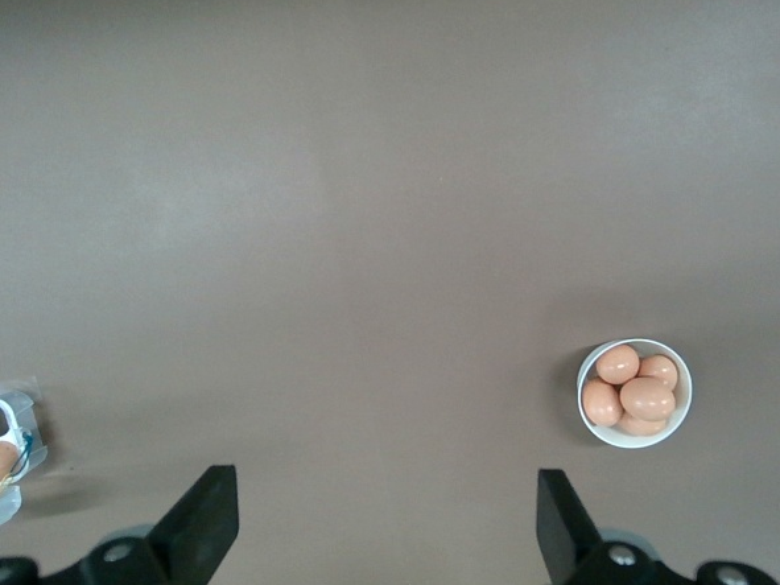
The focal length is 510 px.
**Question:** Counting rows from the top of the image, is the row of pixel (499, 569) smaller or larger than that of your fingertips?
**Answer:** The row number is larger for pixel (499, 569).

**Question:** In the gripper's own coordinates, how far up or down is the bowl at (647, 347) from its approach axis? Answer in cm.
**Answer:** You'd move 4.1 centimeters down.

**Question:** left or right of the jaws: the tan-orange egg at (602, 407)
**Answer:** Going by the photo, right.

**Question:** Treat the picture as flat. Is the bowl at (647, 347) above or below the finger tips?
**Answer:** In the picture, the bowl at (647, 347) is above the finger tips.

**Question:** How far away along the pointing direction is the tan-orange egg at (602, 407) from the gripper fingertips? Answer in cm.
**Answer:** 34.5 centimeters forward.

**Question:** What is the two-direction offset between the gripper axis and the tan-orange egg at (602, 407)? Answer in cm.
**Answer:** Move 19.5 centimeters right and 9.7 centimeters down.

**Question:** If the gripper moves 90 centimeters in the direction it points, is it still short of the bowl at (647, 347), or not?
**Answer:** no

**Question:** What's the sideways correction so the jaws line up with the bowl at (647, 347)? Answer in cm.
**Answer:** From here, 25.0 centimeters right.

